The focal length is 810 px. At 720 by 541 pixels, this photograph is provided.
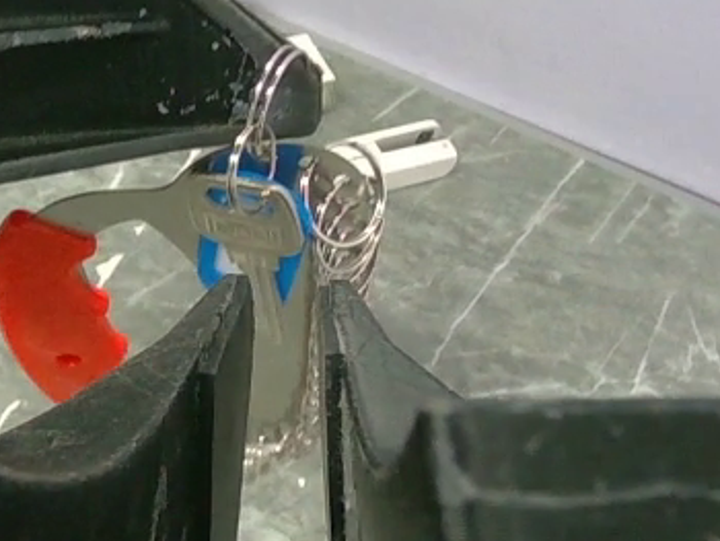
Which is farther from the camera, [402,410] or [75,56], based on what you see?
[75,56]

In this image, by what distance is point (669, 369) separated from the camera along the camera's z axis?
22.53 inches

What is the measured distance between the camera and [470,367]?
20.92 inches

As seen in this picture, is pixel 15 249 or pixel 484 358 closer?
pixel 15 249

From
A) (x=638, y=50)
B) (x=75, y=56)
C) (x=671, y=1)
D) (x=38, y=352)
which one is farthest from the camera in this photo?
(x=638, y=50)

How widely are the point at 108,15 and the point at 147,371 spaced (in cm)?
7.3

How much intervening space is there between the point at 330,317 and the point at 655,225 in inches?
22.94

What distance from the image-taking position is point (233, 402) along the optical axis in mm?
121

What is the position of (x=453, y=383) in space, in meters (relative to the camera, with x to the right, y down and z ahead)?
(0.058, 0.070, 0.521)

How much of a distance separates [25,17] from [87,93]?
0.017 meters

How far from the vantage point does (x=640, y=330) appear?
58.5 cm

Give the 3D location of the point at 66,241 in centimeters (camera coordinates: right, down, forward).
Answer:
(-6.6, -0.6, 17.8)

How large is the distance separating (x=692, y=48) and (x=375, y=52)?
0.835 feet

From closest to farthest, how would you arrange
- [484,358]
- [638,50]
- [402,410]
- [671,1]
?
[402,410], [484,358], [671,1], [638,50]

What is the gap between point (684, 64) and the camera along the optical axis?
61.7cm

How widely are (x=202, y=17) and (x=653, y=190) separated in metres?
0.596

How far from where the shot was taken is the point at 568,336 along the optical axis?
567 mm

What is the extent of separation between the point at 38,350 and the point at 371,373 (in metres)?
0.135

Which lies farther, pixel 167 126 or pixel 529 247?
pixel 529 247

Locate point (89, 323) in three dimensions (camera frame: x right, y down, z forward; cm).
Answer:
(-6.8, 1.3, 20.0)

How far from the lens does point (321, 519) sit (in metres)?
0.451

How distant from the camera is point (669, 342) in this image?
58.6cm

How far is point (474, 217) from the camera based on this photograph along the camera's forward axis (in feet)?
1.996
